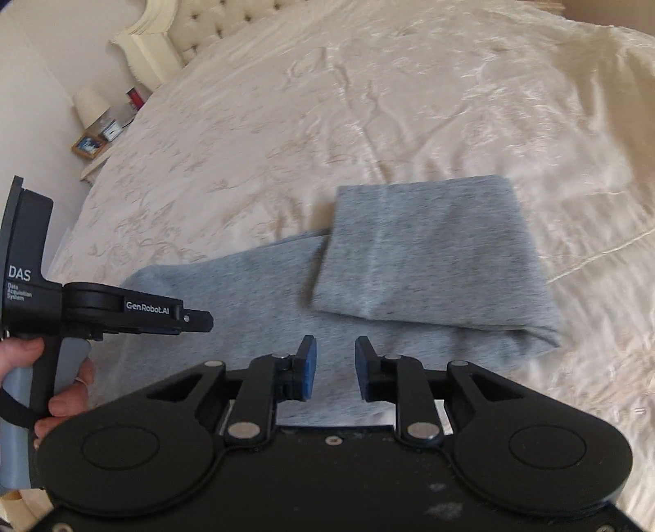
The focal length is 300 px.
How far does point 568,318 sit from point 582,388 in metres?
0.066

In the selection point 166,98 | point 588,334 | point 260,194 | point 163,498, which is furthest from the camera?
point 166,98

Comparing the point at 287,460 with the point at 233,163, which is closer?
the point at 287,460

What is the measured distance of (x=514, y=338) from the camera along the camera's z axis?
8.17 inches

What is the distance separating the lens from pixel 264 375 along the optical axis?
0.083 m

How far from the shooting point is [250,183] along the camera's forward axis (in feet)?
1.380

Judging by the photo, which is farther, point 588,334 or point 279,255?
point 279,255

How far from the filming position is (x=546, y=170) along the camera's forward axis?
0.294 metres

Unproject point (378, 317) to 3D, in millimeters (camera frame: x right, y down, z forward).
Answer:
(35, 37, 246)

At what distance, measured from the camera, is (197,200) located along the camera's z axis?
44.4 cm

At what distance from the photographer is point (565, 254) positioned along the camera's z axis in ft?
0.799

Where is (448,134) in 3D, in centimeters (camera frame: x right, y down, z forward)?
(15.4, -18.6, 36.4)

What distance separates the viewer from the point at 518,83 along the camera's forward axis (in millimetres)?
390

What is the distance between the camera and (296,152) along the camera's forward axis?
429mm

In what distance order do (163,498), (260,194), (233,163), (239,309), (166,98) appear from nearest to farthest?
(163,498)
(239,309)
(260,194)
(233,163)
(166,98)

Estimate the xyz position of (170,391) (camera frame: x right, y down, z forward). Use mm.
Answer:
(-47, 34, 73)

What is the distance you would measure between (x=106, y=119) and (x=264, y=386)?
6.984 feet

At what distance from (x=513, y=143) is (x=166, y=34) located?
179.4cm

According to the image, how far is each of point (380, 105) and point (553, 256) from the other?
35.2cm

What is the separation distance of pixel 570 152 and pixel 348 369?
0.392 m

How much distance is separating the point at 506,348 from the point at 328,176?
11.28 inches

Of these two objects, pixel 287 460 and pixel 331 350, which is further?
pixel 331 350

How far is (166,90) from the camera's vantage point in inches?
42.75
